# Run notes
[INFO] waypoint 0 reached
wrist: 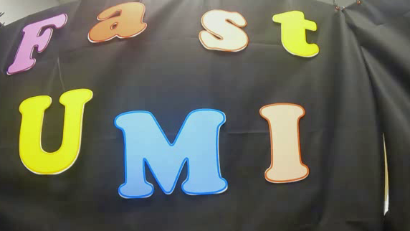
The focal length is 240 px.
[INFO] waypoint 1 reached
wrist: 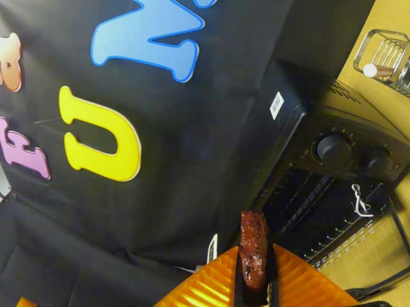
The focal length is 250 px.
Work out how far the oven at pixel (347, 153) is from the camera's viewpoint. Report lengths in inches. 8.4
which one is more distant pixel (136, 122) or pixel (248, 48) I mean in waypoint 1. pixel (136, 122)
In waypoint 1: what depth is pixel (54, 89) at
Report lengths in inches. 25.6
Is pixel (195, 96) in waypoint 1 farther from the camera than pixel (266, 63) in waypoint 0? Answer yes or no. No.
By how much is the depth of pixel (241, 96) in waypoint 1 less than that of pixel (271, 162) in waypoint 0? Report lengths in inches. 7.6
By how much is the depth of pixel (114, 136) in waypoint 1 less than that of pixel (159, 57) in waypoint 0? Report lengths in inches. 4.6
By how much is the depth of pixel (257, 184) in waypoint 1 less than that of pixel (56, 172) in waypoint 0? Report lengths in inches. 14.1
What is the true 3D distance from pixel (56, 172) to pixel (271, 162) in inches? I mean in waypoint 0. 29.5
